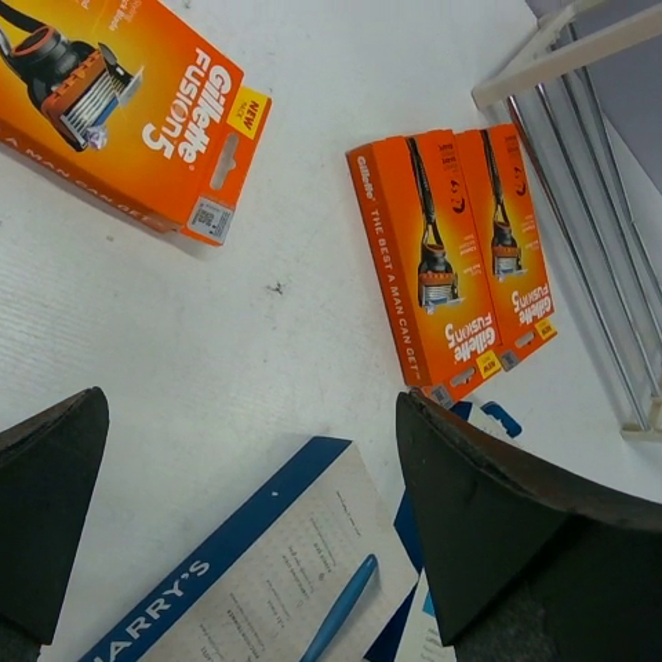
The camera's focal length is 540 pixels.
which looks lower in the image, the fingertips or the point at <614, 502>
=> the point at <614, 502>
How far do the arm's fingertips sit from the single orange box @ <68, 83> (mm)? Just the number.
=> 177
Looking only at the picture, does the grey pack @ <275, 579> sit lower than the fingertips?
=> yes
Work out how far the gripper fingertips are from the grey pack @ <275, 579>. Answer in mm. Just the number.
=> 172
